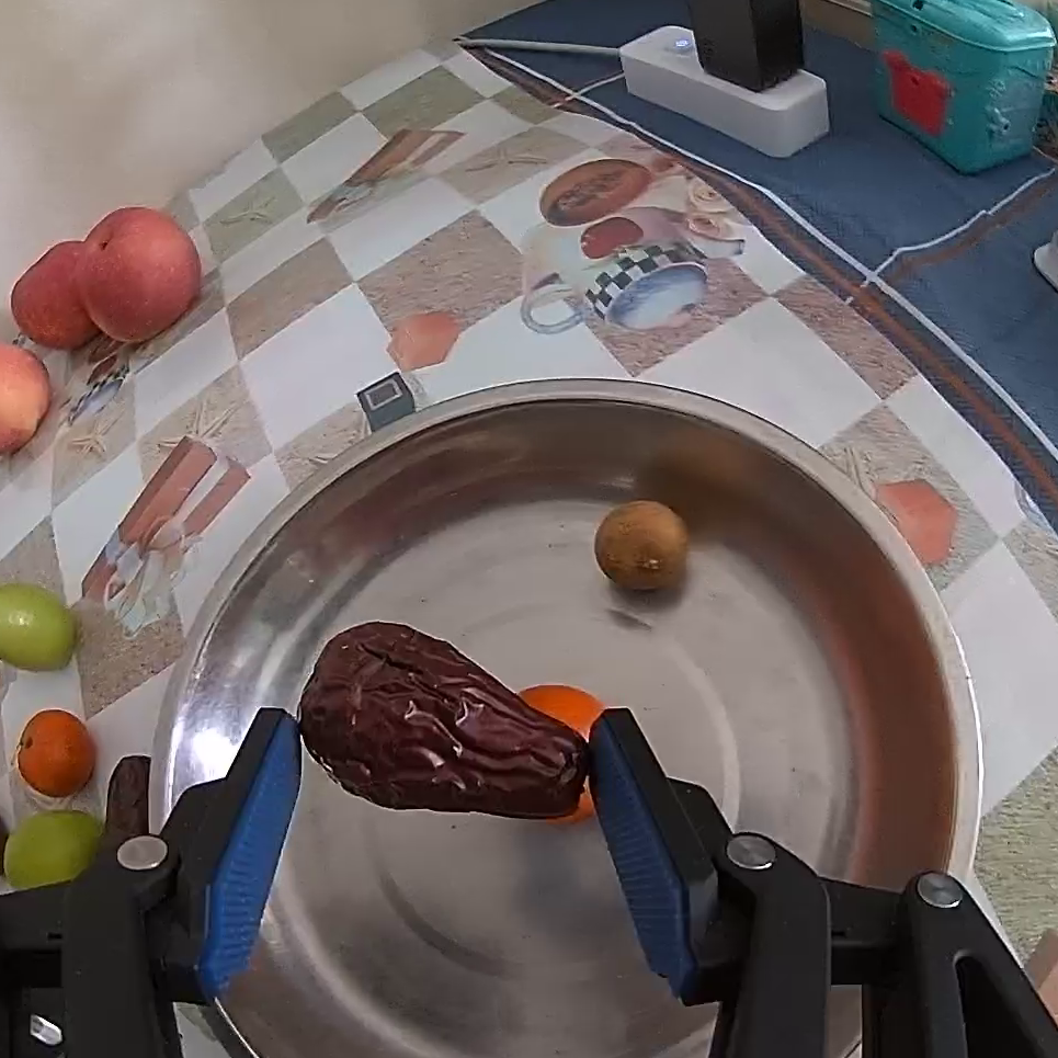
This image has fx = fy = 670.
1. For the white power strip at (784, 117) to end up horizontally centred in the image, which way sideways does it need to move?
Left
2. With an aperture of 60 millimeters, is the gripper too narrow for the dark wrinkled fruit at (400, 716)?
No
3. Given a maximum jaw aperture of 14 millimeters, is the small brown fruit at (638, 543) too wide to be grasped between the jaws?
Yes
